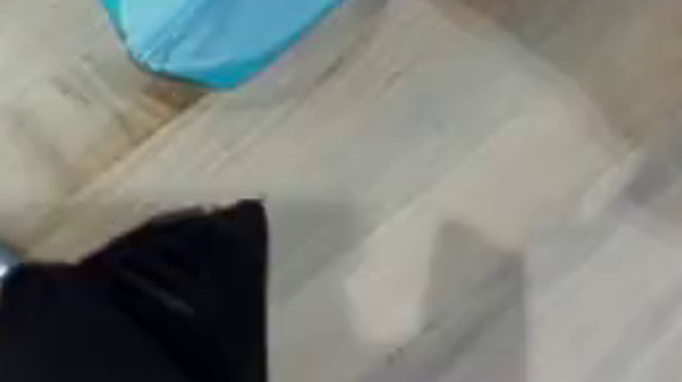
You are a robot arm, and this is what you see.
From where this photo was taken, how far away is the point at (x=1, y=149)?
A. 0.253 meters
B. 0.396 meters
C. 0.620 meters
B
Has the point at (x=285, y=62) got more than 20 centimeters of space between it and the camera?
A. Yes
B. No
A
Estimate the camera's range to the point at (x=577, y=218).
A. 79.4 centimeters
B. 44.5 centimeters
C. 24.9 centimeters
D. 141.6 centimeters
B
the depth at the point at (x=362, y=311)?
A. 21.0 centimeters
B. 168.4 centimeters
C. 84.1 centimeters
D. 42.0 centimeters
D
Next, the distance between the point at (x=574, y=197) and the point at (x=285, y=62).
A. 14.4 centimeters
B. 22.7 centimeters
A
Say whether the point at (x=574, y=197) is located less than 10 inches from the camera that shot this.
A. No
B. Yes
A
